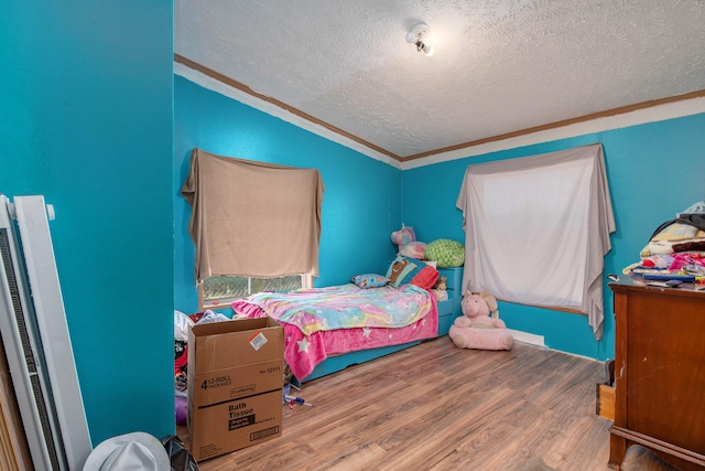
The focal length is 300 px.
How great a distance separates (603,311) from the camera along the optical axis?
8.87ft

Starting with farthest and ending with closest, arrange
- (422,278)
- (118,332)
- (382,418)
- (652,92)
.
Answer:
(422,278), (652,92), (382,418), (118,332)

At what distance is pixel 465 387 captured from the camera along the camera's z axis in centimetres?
227

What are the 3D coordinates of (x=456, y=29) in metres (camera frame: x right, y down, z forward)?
(0.65, -1.28, 1.89)

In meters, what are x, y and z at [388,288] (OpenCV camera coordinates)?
(0.42, 0.62, 3.57)

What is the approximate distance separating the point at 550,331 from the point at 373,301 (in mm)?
1812

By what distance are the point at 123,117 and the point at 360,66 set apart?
5.66 ft

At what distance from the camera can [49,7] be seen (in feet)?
3.64

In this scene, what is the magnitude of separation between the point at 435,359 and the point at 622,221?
2.05 m

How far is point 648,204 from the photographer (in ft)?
8.31

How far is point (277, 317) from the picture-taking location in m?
2.46

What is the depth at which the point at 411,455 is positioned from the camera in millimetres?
1567

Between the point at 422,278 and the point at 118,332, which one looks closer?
the point at 118,332

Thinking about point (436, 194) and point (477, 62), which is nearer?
point (477, 62)

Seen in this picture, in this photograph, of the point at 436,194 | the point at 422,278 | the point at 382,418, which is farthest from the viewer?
the point at 436,194

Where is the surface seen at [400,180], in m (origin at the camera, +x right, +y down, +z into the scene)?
(0.71, -0.82, 4.54)

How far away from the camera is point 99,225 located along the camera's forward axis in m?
1.21

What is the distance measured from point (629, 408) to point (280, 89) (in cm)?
325

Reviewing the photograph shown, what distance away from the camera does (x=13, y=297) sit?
949 mm

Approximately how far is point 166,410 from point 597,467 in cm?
205

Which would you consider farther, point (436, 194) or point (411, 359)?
point (436, 194)

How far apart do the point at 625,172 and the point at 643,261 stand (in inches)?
60.4

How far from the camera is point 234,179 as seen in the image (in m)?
2.90
